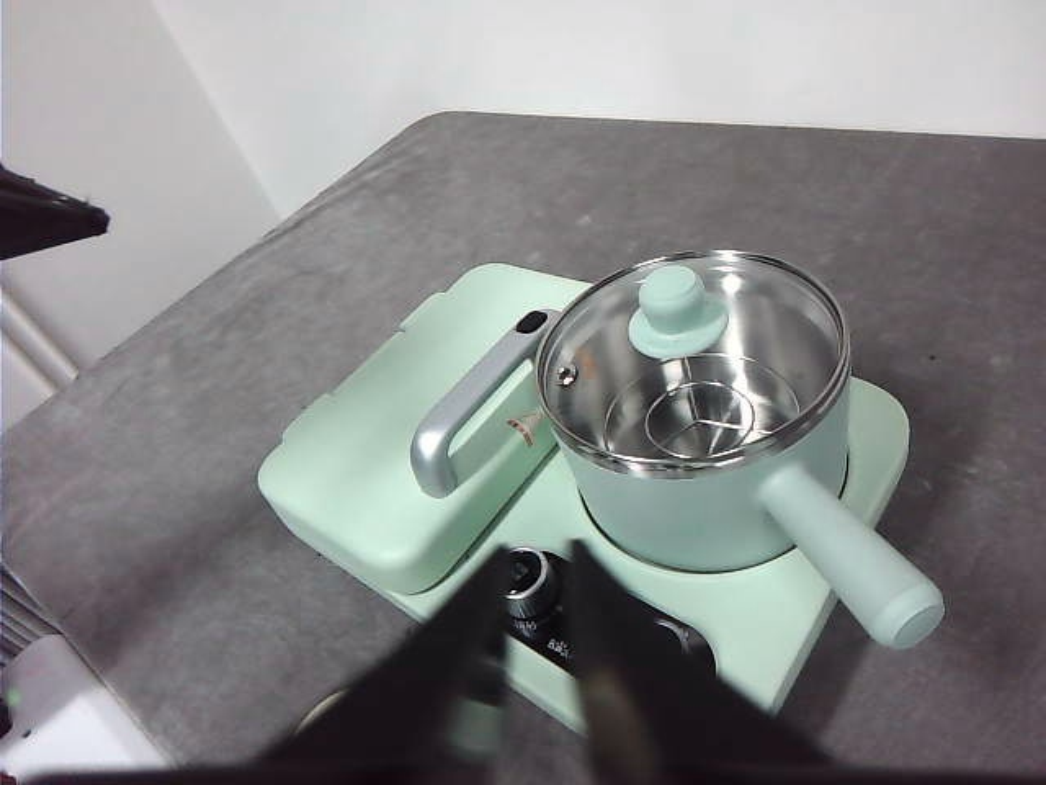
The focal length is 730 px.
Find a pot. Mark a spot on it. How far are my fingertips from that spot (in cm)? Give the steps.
Where the fingertips would meet: pixel (542, 567), depth ~ 12.3 cm
Pot: pixel (692, 376), depth ~ 40.7 cm
Ahead = object depth - fingertip depth = 40.7 - 12.3 = 28.4 cm
Right of the fingertips ~ 8.5 cm
Down from the fingertips ~ -3.7 cm
Total distance = sqrt(ahead**2 + right**2 + down**2) = sqrt(28.4**2 + 8.5**2 + (-3.7)**2) = 29.9 cm
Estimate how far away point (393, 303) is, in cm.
76.2
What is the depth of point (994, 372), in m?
0.49
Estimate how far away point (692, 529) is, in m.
0.36
